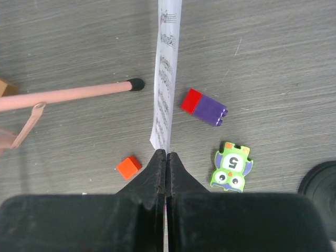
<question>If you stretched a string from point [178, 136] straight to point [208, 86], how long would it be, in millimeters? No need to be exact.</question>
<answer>90</answer>
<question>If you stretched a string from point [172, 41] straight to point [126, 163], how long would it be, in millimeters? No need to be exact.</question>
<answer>251</answer>
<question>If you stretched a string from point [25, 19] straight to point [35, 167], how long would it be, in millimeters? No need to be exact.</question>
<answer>253</answer>
